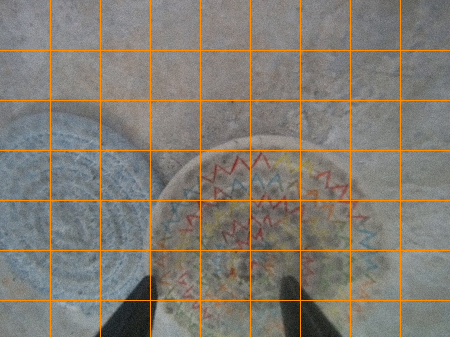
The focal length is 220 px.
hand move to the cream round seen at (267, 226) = right by 0.023 m / up by 0.020 m / forward by 0.014 m
